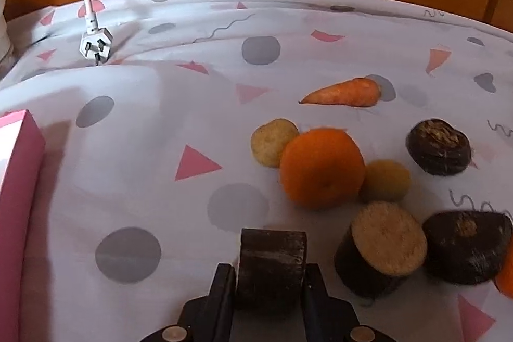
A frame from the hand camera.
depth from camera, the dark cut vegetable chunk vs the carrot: closer
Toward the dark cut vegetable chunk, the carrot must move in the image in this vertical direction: down.
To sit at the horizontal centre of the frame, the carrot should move left.
